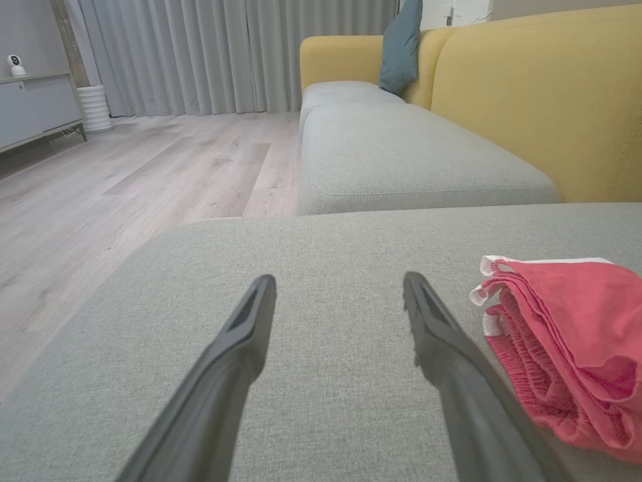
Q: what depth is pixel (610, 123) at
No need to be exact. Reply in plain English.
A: Measured from the camera, pixel (610, 123) is 0.60 metres away.
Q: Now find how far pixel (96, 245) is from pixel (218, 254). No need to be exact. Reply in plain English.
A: The actual distance between pixel (218, 254) and pixel (96, 245) is close to 1.05 metres.
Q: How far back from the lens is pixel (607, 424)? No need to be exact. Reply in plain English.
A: The camera is separated from pixel (607, 424) by 0.15 metres.
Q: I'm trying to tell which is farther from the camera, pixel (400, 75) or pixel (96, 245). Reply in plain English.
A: Between pixel (96, 245) and pixel (400, 75), the one that lies farther from the camera is pixel (400, 75).
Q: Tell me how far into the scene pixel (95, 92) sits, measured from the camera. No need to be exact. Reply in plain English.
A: By my estimate, pixel (95, 92) is 2.81 metres from the camera.
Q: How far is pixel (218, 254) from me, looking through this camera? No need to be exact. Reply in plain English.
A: The distance between the camera and pixel (218, 254) comes out to 0.40 metres.
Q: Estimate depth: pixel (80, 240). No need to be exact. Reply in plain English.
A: In camera coordinates, pixel (80, 240) has a depth of 1.24 metres.
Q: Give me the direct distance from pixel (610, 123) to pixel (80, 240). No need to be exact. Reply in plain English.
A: The real-world distance between pixel (610, 123) and pixel (80, 240) is approximately 1.60 metres.
